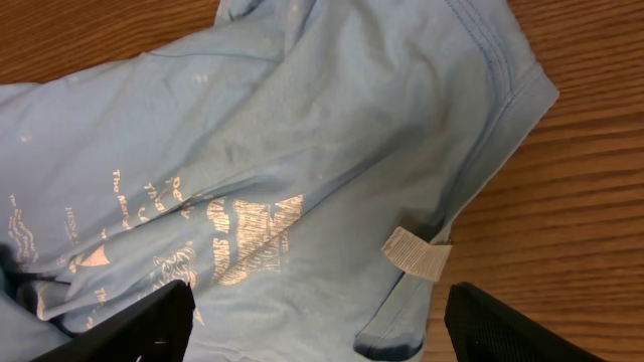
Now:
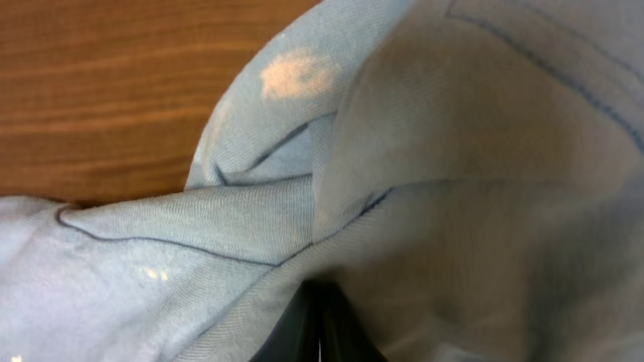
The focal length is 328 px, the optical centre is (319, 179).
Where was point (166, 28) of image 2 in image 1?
[118, 15]
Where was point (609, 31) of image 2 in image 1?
out of view
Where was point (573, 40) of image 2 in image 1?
out of view
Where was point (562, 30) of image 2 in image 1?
out of view
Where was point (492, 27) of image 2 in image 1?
out of view
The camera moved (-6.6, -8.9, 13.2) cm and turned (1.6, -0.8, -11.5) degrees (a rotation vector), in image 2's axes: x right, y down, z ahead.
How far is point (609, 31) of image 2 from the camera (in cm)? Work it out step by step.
In image 1: out of view, so can't triangulate
Estimated depth ≈ 7.7 cm
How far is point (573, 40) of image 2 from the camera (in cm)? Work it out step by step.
In image 1: out of view, so can't triangulate
Estimated depth ≈ 7.9 cm
